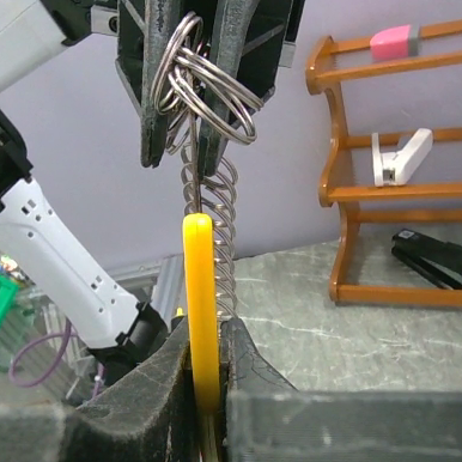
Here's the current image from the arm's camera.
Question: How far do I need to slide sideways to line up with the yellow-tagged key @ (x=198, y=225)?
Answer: Best guess: 4 mm to the left.

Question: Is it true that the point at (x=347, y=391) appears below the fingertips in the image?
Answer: Yes.

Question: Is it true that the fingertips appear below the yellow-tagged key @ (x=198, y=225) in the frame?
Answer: Yes.

